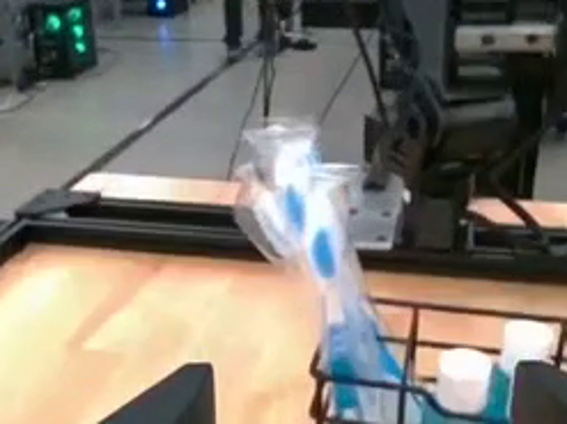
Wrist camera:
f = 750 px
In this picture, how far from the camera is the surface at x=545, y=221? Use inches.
27.3 in

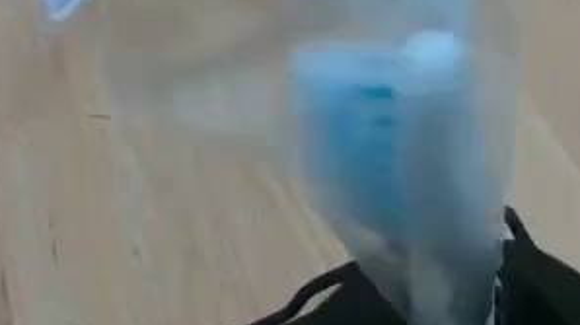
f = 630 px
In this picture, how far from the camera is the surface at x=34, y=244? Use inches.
11.4 in

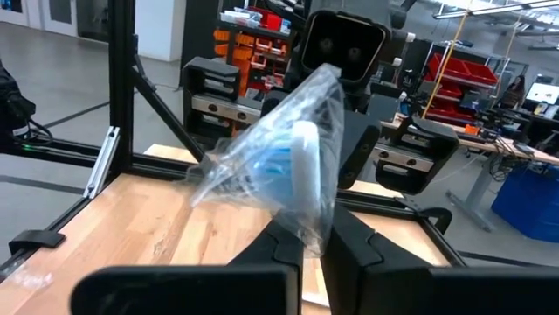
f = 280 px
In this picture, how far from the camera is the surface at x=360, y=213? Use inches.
27.1 in

